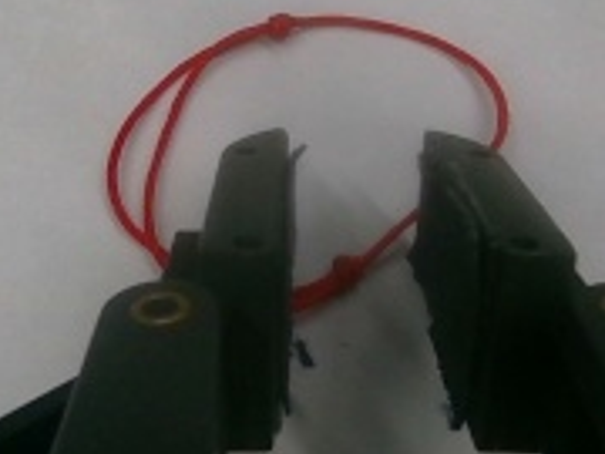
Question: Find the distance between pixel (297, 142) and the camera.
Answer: Around 12.0 centimeters

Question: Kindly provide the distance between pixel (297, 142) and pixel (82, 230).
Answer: Around 3.7 centimeters

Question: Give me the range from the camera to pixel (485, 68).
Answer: Around 12.6 centimeters

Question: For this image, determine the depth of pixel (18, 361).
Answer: Around 10.4 centimeters

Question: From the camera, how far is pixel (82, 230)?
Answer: Around 11.3 centimeters

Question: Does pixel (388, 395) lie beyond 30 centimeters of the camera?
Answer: No

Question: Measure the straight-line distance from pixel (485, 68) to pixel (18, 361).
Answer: Around 8.8 centimeters

